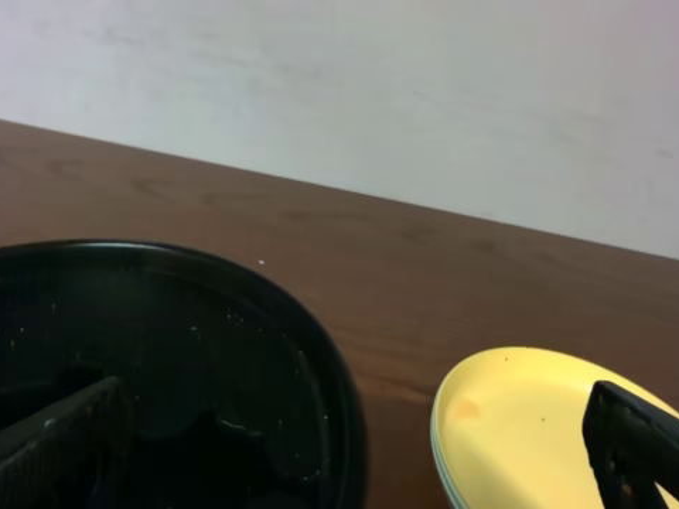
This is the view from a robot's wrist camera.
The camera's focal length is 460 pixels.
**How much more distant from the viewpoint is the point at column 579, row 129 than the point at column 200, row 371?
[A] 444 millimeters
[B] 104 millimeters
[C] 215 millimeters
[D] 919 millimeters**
[C] 215 millimeters

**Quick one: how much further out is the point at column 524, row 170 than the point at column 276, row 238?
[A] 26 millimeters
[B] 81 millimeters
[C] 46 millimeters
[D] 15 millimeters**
[B] 81 millimeters

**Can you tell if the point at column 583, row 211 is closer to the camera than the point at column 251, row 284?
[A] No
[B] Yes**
[A] No

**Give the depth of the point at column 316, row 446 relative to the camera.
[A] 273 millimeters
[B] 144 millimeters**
[A] 273 millimeters

